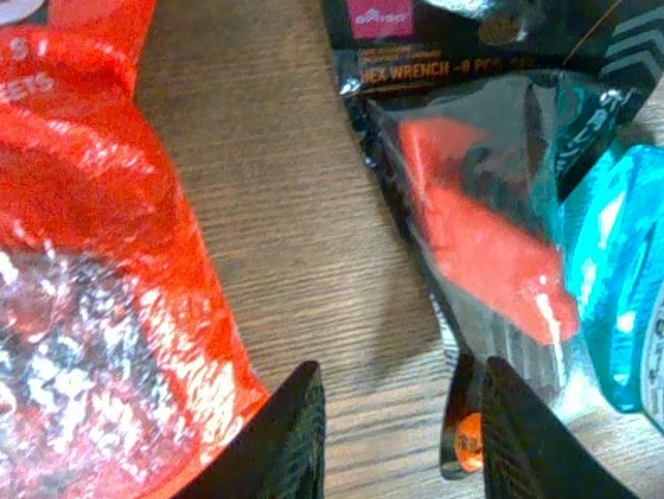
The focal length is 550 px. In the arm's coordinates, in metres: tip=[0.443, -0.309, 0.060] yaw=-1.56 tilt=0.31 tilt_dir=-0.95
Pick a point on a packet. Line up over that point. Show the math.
Packet: at (498, 69)
Where the gripper would land: (345, 250)
Offset right in the image ≈ 0.037 m
Offset up in the image ≈ 0.052 m
Image right, in the arm's axes = (cos(yaw), sin(yaw)) = (cos(-1.56), sin(-1.56)) = (0.011, -1.000)
Image up, in the arm's axes = (-sin(yaw), cos(yaw)) = (1.000, 0.011)
Move = offset right * image right + offset up * image up = 0.037 * (0.011, -1.000) + 0.052 * (1.000, 0.011) = (0.052, -0.036) m
Target = tip + move = (0.443, -0.309) + (0.052, -0.036) = (0.495, -0.345) m
Distance to move = sqrt(0.052^2 + (-0.036)^2) = 0.063 m
Lined up to begin with (within 0.02 m)? 0.063 >= 0.02, so no
